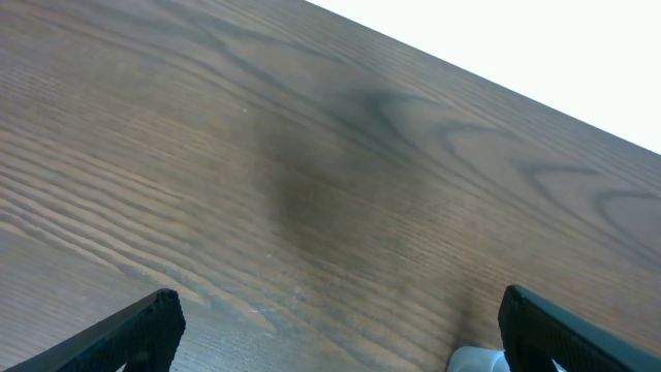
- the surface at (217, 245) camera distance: 295 mm.
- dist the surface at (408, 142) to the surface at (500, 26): 153 mm.
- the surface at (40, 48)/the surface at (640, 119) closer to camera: The surface at (40, 48).
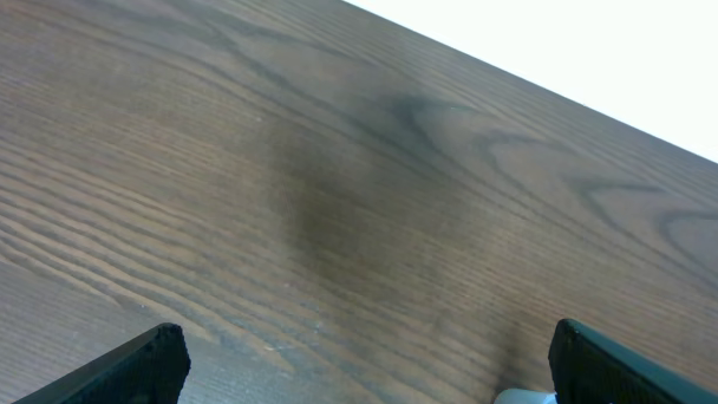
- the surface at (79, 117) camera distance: 315 mm.
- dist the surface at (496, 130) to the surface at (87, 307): 383 mm.
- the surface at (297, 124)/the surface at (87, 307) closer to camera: The surface at (87, 307).
